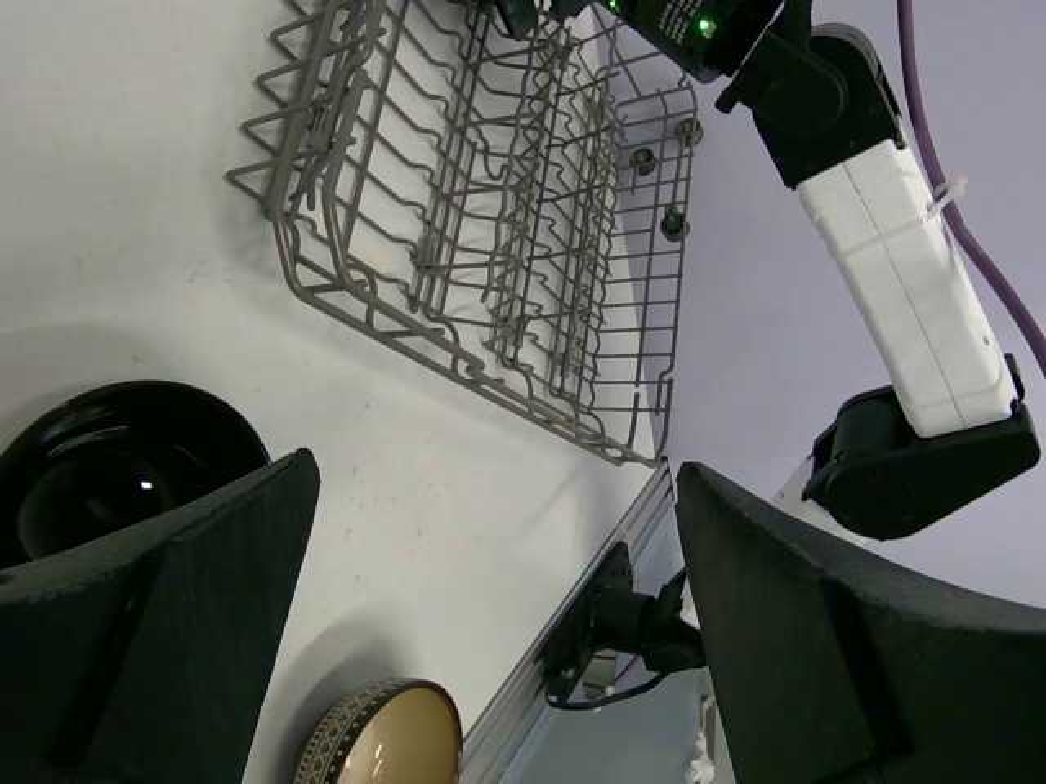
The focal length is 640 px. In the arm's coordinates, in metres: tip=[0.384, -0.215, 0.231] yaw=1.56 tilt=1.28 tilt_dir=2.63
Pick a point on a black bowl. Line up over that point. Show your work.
Black bowl: pixel (133, 449)
Going straight down, the gripper lands at: (87, 465)
Error right in the image ≈ 0.016 m
Error up in the image ≈ 0.006 m
Image right, in the arm's axes = (cos(yaw), sin(yaw)) = (cos(1.56), sin(1.56)) = (0.011, 1.000)
Image up, in the arm's axes = (-sin(yaw), cos(yaw)) = (-1.000, 0.011)
Move = error right × image right + error up × image up = 0.016 × (0.011, 1.000) + 0.006 × (-1.000, 0.011) = (-0.006, 0.016) m
New position = tip + move = (0.384, -0.215) + (-0.006, 0.016) = (0.378, -0.199) m
Distance to move = √((-0.006)² + 0.016²) = 0.017 m
Already lined up (within 0.02 m)? 0.017 < 0.02, so yes
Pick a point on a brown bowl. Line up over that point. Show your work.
Brown bowl: pixel (389, 734)
Going straight down, the gripper lands at: (87, 465)
Error right in the image ≈ 0.188 m
Error up in the image ≈ -0.165 m
Image right, in the arm's axes = (cos(yaw), sin(yaw)) = (cos(1.56), sin(1.56)) = (0.011, 1.000)
Image up, in the arm's axes = (-sin(yaw), cos(yaw)) = (-1.000, 0.011)
Move = error right × image right + error up × image up = 0.188 × (0.011, 1.000) + (-0.165) × (-1.000, 0.011) = (0.167, 0.186) m
New position = tip + move = (0.384, -0.215) + (0.167, 0.186) = (0.551, -0.029) m
Distance to move = √(0.167² + 0.186²) = 0.250 m
Already lined up (within 0.02 m)? 0.250 ≥ 0.02, so no
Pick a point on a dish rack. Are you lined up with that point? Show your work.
Dish rack: pixel (469, 188)
Going straight down, the gripper lands at: (87, 465)
Error right in the image ≈ 0.264 m
Error up in the image ≈ 0.221 m
Image right, in the arm's axes = (cos(yaw), sin(yaw)) = (cos(1.56), sin(1.56)) = (0.011, 1.000)
Image up, in the arm's axes = (-sin(yaw), cos(yaw)) = (-1.000, 0.011)
Move = error right × image right + error up × image up = 0.264 × (0.011, 1.000) + 0.221 × (-1.000, 0.011) = (-0.218, 0.266) m
New position = tip + move = (0.384, -0.215) + (-0.218, 0.266) = (0.166, 0.051) m
Distance to move = √((-0.218)² + 0.266²) = 0.344 m
Lined up (within 0.02 m)? 0.344 ≥ 0.02, so no
